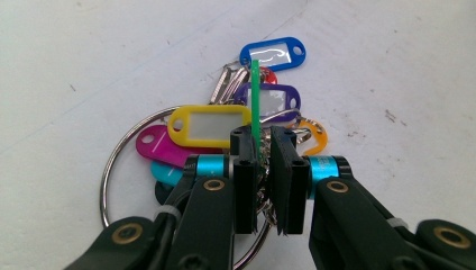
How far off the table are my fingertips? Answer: 25 millimetres
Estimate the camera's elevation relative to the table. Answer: 131 millimetres
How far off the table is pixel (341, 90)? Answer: 0 millimetres
